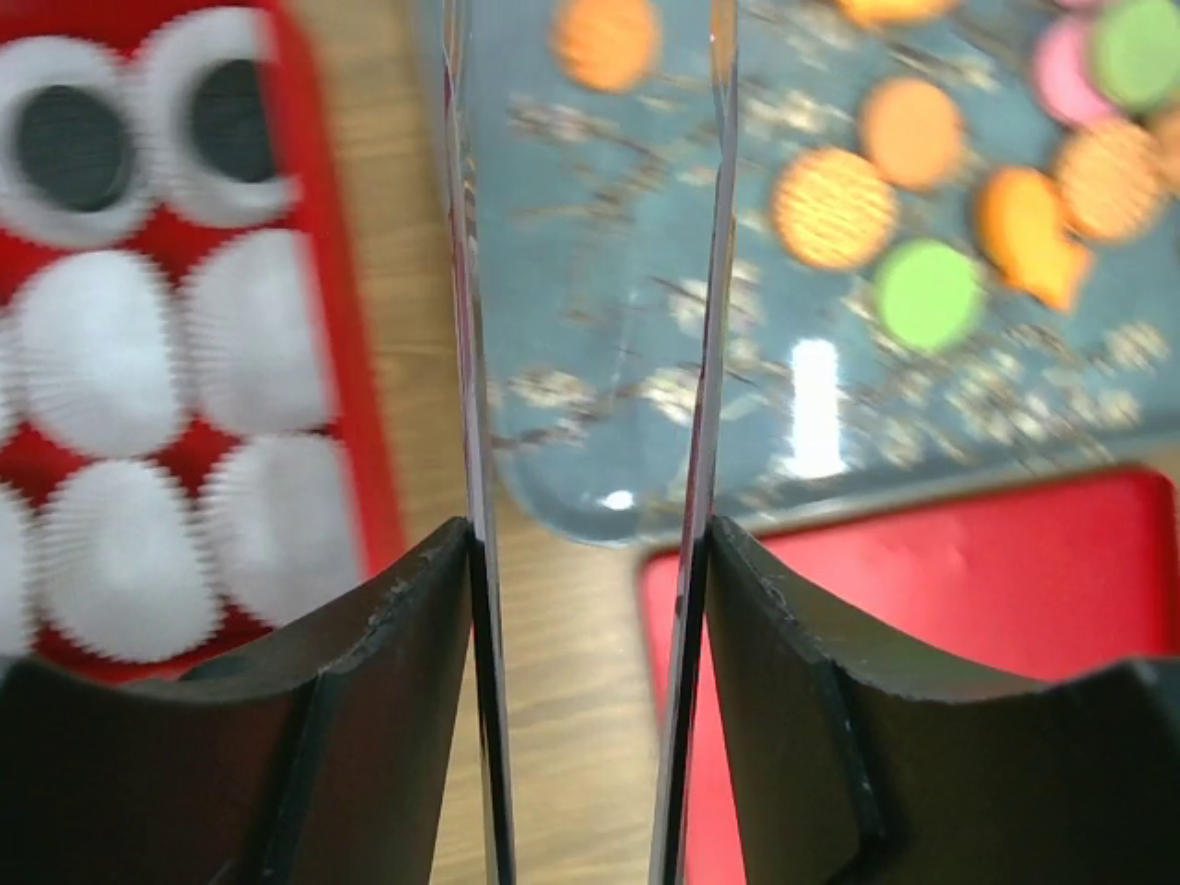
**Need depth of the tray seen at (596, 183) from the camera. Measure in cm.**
30.0 centimeters.

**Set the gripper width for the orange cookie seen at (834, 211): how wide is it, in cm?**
5.2 centimeters.

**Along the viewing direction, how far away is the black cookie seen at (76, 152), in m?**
0.276 meters.

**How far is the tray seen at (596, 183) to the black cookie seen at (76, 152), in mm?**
202 millimeters.

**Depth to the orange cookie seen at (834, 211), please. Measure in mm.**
295 millimeters.

